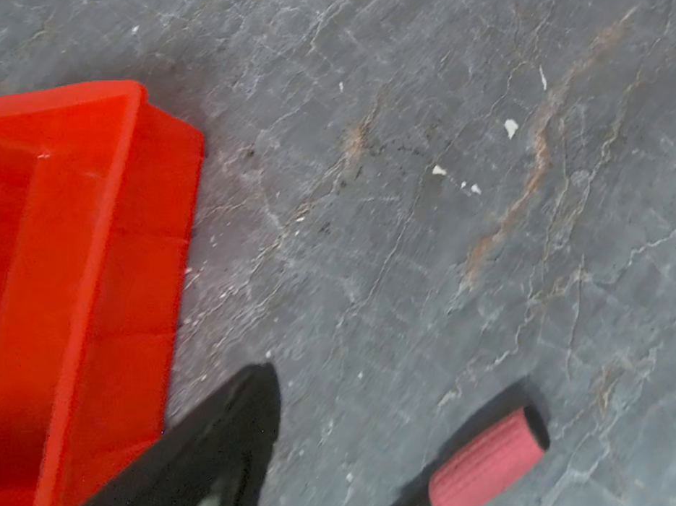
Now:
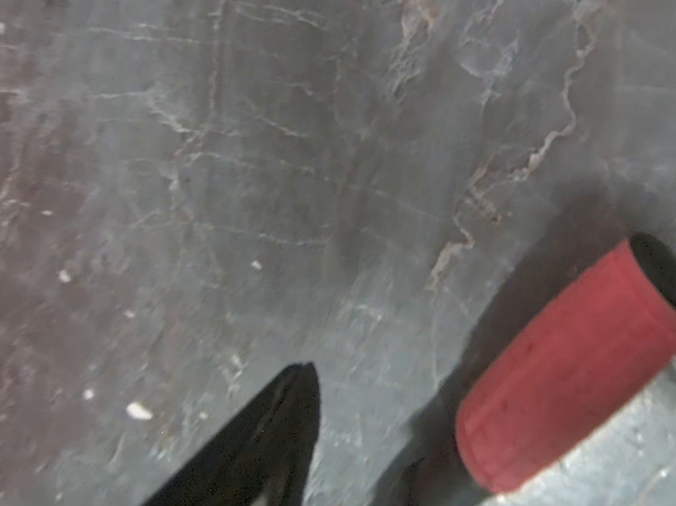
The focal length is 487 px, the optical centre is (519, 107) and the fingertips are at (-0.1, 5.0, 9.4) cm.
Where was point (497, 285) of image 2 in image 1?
[465, 419]
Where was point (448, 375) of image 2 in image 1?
[429, 464]
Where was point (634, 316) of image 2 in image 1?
[518, 439]
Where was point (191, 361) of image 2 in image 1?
[309, 419]
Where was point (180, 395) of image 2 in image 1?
[295, 436]
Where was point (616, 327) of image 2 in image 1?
[510, 442]
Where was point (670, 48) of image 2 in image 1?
[561, 329]
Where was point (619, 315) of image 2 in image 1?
[513, 437]
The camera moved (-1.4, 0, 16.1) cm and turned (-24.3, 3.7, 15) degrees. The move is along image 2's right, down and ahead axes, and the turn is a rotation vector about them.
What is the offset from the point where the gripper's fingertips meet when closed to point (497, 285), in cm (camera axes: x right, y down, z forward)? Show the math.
In image 1: (465, 419)
Lens distortion: small, but non-square pixels can throw off triangulation
Depth by eye ~ 10.8 cm
Right of the camera ~ -0.5 cm
Down from the camera ~ 3.7 cm
Offset = (right, down, depth) - fingertips = (-0.5, 3.7, 10.8) - (-0.1, 5.0, 9.4) = (-0.4, -1.3, 1.4) cm
If I closed now, would that point be between the fingertips? no
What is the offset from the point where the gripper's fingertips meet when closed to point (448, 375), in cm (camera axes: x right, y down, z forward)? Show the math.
In image 1: (429, 464)
Lens distortion: small, but non-square pixels can throw off triangulation
Depth by eye ~ 11.3 cm
Right of the camera ~ -1.6 cm
Down from the camera ~ 5.9 cm
Offset = (right, down, depth) - fingertips = (-1.6, 5.9, 11.3) - (-0.1, 5.0, 9.4) = (-1.5, 0.9, 1.9) cm
If I closed now, would that point be between the fingertips? maybe
